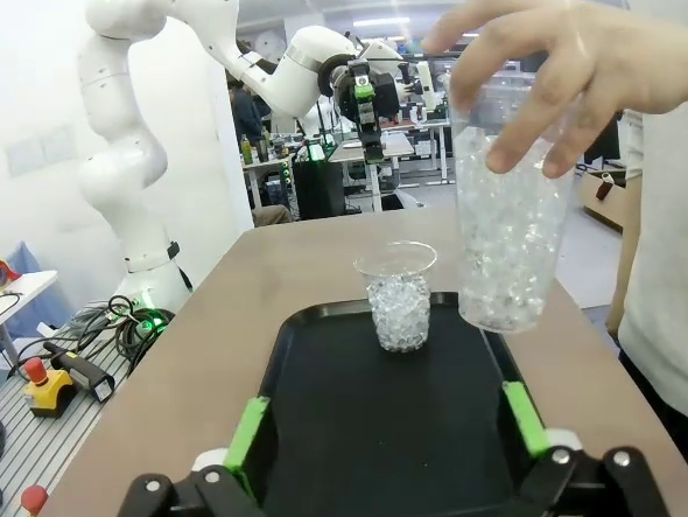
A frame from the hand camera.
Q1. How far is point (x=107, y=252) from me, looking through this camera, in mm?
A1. 2096

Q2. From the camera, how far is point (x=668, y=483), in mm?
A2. 213

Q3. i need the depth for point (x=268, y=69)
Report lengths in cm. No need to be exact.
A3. 73

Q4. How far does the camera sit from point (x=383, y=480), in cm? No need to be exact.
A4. 30

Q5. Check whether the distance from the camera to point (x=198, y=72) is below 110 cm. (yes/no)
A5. no

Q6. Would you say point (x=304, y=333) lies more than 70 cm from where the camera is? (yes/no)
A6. no

